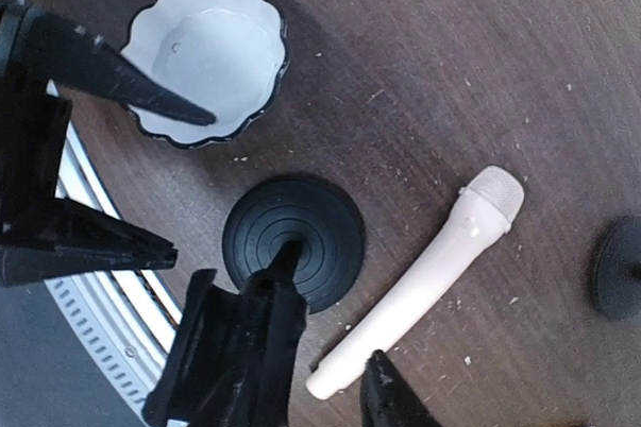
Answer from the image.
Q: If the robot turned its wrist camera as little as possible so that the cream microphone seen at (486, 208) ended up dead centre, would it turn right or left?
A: right
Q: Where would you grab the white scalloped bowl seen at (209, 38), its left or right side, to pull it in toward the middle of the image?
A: right
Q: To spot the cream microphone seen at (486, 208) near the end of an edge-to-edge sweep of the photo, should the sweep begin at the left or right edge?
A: left
